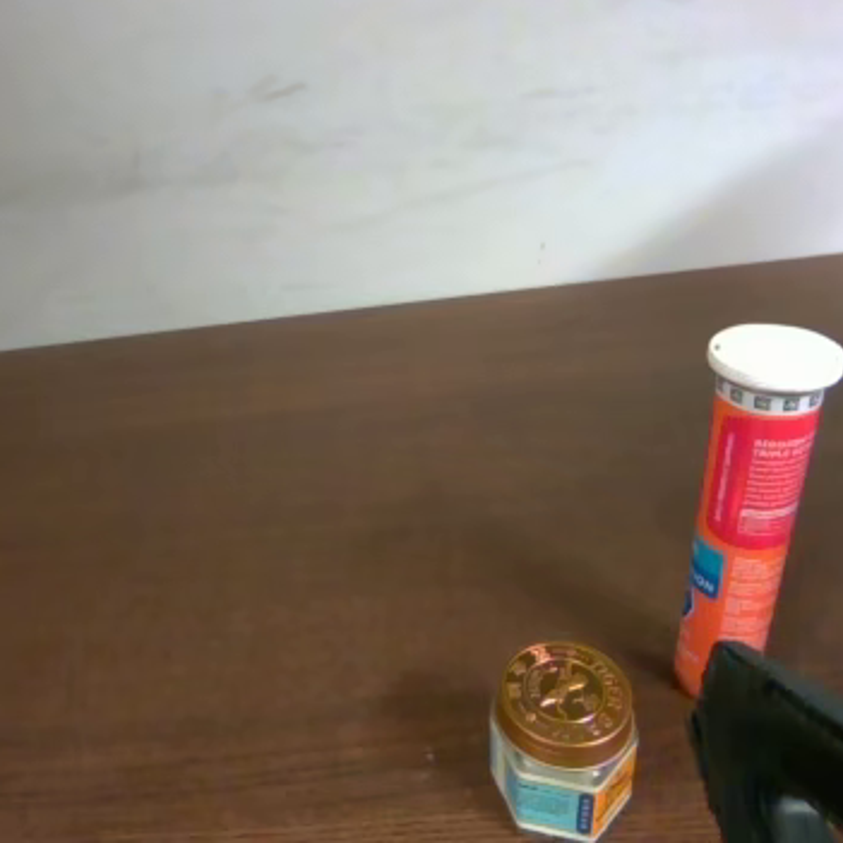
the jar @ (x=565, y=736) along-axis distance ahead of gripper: 0.084 meters.
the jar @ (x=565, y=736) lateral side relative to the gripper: Right.
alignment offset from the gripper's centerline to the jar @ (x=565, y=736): 0.067 meters right and 0.103 meters down.
